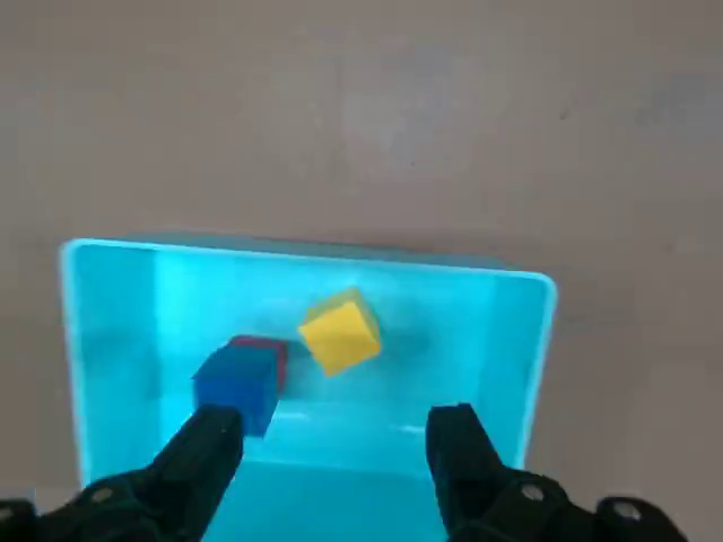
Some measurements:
Q: How much more remote from the camera is the point at (15, 344) than the box located at (514, 339)? It may not be in the frame, in which case answer 'null'.
A: By about 7.4cm.
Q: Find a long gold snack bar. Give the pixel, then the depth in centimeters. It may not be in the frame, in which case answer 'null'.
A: null
Q: Depth reading at the point at (140, 130)?
A: Somewhere near 35.6cm.
Q: What's the depth to the yellow block? It may not be in the frame, in which case answer 'null'.
A: Looks like 33.9cm.
